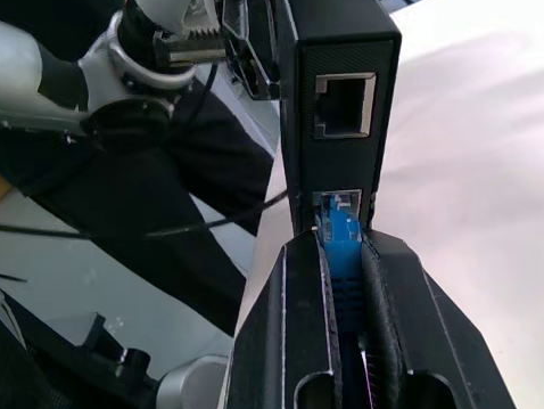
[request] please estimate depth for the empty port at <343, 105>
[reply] It's about 86 millimetres away.
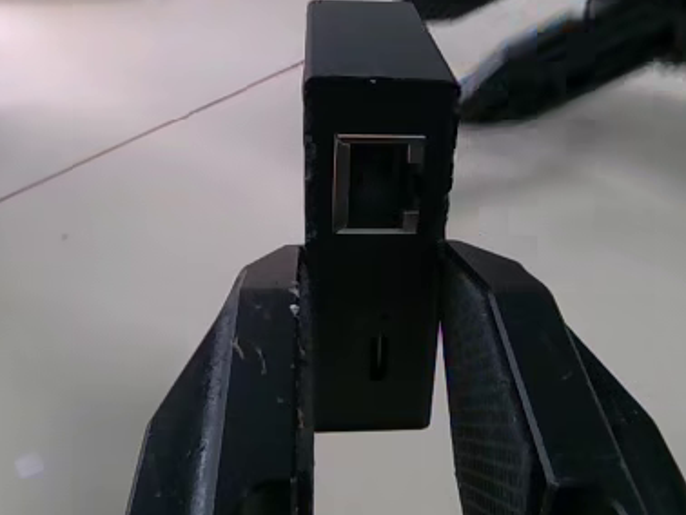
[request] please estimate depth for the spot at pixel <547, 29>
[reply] It's about 230 millimetres away.
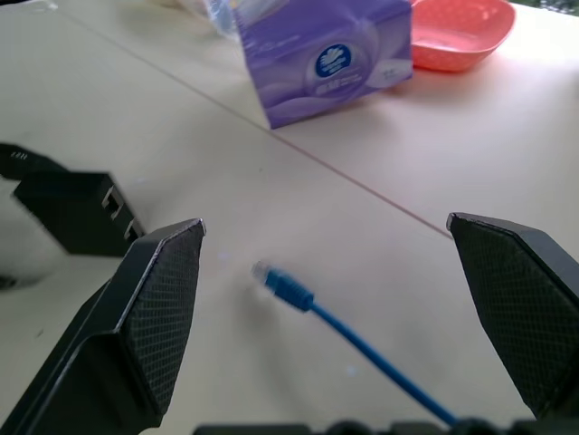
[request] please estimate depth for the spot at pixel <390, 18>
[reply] It's about 270 millimetres away.
